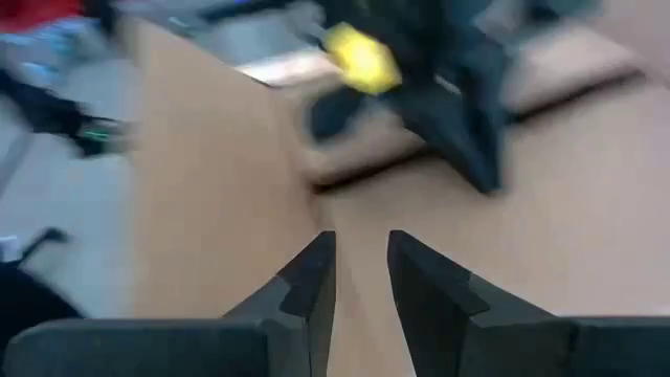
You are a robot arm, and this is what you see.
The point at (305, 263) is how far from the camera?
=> 0.080 m
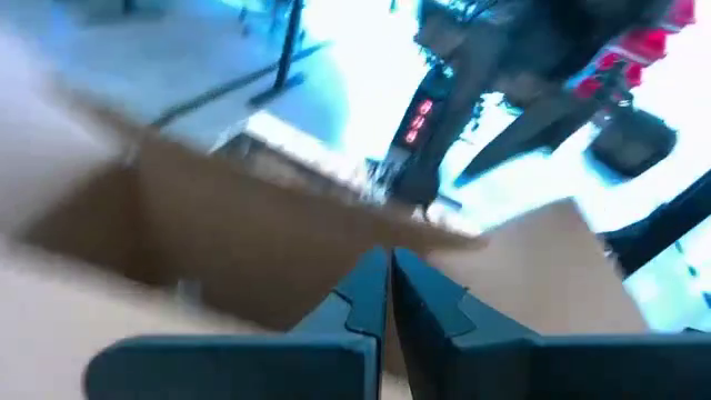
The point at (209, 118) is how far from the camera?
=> 2.104 m
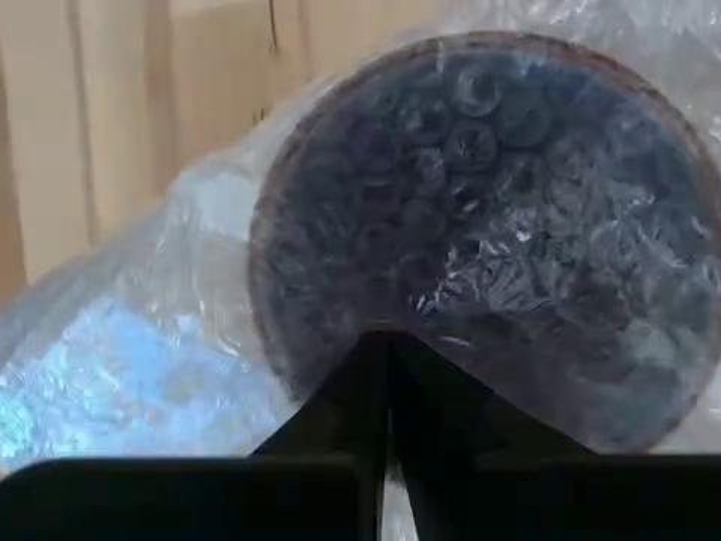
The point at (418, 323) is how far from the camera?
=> 0.112 m
